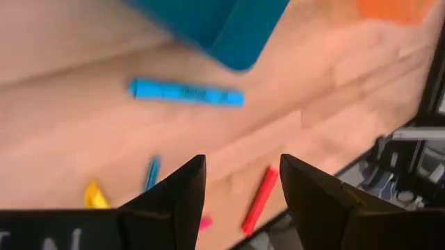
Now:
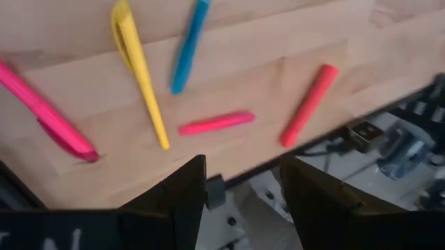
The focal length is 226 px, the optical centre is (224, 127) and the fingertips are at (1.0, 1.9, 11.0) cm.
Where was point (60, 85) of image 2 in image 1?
out of view
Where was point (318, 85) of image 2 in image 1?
[265, 184]
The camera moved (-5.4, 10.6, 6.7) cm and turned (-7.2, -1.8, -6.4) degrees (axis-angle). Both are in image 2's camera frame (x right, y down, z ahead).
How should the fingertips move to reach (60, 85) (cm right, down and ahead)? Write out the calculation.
In image 1: out of view, so can't triangulate
Depth ≈ 17.6 cm
Right of the camera = (x - centre x) · depth / focal length = (60 - 224) · 17.6 / 226 = -12.8 cm
Down from the camera = (y - centre y) · depth / focal length = (85 - 127) · 17.6 / 226 = -3.3 cm
Offset = (right, down, depth) - fingertips = (-12.8, -3.3, 17.6) - (1.0, 1.9, 11.0) = (-13.8, -5.2, 6.6) cm
Between the fingers? no
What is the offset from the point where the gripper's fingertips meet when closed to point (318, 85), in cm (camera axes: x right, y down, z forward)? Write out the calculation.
In image 1: (265, 184)
Lens distortion: small
With the camera's turn undone = (265, 184) rotated by (7.2, 1.8, 6.4) degrees = (266, 159)
Disparity in y = 159 - 85 = 74 px
Pixels from centre = 159 - 127 = 32 px
Depth = (focal length · move down - pixels from centre · move ahead) / disparity = (226 · 10.6 - 32 · 6.7) / 74 = (2395.6 - 214.4) / 74 = 2181.2 / 74 = 29.5 cm
Right of the camera = (x - centre x) · depth / focal length = (318 - 224) · 29.5 / 226 = 12.3 cm
Down from the camera = (y - centre y) · depth / focal length = (85 - 127) · 29.5 / 226 = -5.5 cm
Offset = (right, down, depth) - fingertips = (12.3, -5.5, 29.5) - (1.0, 1.9, 11.0) = (11.3, -7.4, 18.5) cm
Between the fingers? no
